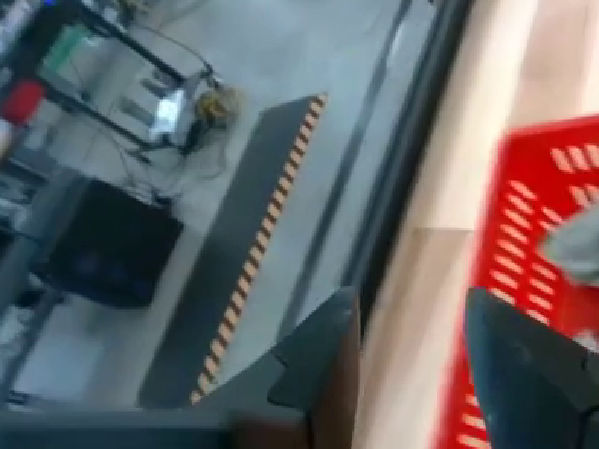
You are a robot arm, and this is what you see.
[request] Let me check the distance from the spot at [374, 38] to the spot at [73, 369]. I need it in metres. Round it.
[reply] about 2.2 m
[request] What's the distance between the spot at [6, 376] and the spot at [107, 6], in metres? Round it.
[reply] about 2.3 m
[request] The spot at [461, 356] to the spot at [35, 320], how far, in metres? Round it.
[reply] about 2.9 m
